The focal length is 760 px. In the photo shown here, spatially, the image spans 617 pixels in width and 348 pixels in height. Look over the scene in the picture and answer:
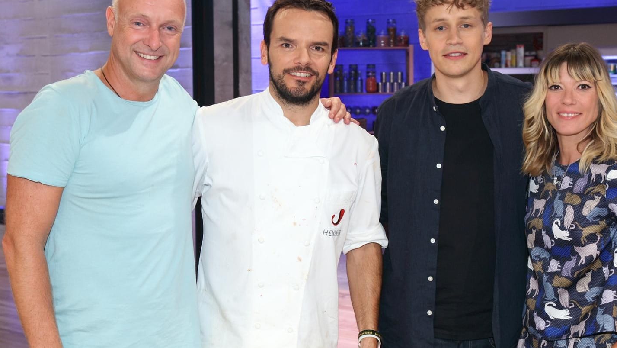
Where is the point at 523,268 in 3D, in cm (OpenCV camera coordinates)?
(59, 26, 207)

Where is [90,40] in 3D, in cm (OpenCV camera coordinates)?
(-187, -114, 655)

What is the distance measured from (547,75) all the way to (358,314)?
82 centimetres

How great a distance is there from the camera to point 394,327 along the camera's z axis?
209 centimetres

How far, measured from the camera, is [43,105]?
1.60m

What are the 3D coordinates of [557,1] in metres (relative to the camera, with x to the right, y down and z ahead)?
(2.59, -1.79, 7.82)

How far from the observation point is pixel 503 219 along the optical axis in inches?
80.0

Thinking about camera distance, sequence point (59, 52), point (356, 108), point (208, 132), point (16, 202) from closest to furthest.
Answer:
point (16, 202) < point (208, 132) < point (59, 52) < point (356, 108)

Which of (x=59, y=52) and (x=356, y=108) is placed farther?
(x=356, y=108)

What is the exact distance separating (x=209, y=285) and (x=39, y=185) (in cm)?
50

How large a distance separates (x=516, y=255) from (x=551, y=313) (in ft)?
0.66

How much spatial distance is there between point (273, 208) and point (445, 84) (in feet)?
2.13

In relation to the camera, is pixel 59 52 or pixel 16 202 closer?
pixel 16 202

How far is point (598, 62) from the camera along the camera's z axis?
197cm

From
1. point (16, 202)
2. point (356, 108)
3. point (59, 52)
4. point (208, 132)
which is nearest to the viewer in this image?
point (16, 202)

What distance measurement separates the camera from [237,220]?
184cm

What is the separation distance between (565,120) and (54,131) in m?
1.25

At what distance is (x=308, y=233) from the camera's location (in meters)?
1.85

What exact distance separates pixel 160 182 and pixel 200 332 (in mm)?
401

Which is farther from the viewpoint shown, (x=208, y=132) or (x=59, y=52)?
(x=59, y=52)

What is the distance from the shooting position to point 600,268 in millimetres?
1889

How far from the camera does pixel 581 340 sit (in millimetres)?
1879

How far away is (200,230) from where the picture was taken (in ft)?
17.5
